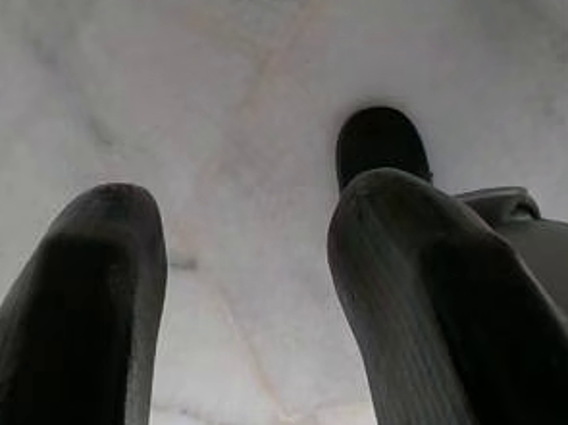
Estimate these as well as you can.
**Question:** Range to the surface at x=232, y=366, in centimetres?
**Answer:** 67.0 centimetres

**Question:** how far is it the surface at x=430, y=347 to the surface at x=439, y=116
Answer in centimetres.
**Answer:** 59.6 centimetres

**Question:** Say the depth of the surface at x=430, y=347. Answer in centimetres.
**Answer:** 7.1 centimetres

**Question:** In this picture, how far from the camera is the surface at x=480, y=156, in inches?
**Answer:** 25.7 inches

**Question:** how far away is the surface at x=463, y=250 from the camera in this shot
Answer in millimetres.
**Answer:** 77 millimetres

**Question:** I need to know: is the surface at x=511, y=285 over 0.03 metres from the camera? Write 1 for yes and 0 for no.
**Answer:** 1

